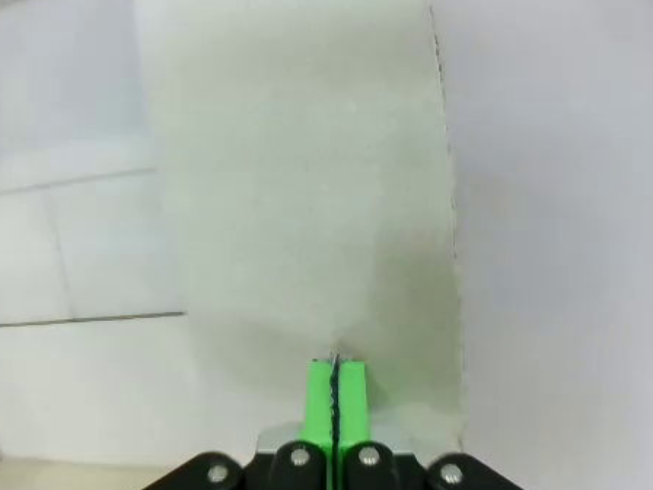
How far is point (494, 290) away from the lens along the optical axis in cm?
30.8

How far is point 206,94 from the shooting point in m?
0.179

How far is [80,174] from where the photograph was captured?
0.304 m

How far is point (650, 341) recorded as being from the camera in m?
0.311

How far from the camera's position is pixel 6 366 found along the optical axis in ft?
1.127

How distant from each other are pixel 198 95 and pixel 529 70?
0.192m

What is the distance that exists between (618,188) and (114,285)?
32.2 centimetres

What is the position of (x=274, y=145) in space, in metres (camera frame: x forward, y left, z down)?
(0.180, 0.018, -0.034)

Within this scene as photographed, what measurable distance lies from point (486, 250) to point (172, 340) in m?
0.203

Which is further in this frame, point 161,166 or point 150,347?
point 150,347

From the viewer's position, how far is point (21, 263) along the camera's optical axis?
32.2cm

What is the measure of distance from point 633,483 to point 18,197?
0.504m

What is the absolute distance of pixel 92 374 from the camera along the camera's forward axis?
13.36 inches

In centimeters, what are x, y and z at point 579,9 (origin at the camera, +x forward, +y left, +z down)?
(26.3, -14.8, -13.7)

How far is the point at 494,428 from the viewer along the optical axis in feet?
1.091

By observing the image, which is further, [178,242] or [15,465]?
[15,465]

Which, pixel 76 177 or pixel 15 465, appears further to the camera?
pixel 15 465

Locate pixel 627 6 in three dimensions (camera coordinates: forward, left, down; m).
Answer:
(0.259, -0.182, -0.143)

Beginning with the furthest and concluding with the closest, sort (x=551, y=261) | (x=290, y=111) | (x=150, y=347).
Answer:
(x=150, y=347), (x=551, y=261), (x=290, y=111)

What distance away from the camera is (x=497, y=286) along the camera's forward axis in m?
0.307

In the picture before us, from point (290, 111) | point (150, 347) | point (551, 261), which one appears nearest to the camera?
point (290, 111)

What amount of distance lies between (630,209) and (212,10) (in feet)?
0.866

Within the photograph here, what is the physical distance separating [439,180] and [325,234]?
43mm
